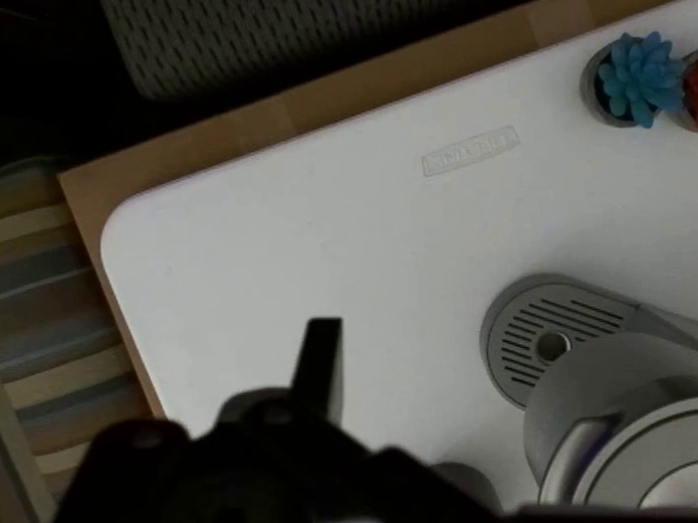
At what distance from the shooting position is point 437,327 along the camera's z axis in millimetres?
581

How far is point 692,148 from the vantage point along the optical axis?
0.549 meters

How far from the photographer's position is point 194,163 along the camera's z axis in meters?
0.612

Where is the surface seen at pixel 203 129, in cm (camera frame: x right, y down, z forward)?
(-11.8, -10.8, 61.3)

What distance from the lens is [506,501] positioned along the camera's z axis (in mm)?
601

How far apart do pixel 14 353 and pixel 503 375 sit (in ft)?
1.382

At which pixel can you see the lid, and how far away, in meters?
(670, 444), 0.282 meters

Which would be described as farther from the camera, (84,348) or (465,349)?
(84,348)

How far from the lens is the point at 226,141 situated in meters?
0.609

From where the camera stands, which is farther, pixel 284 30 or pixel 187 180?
pixel 284 30

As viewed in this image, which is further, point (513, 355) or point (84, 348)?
point (84, 348)

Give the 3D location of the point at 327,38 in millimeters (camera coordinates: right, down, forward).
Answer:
(-18, -192, 630)

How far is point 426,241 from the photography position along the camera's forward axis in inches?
22.49

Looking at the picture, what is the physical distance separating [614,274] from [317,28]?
0.321 m

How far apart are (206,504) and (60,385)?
59.7 centimetres

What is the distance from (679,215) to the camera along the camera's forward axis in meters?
0.556

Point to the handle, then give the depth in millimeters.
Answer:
(577, 459), 301 millimeters

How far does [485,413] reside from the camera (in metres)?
0.590

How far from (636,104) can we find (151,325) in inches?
15.77
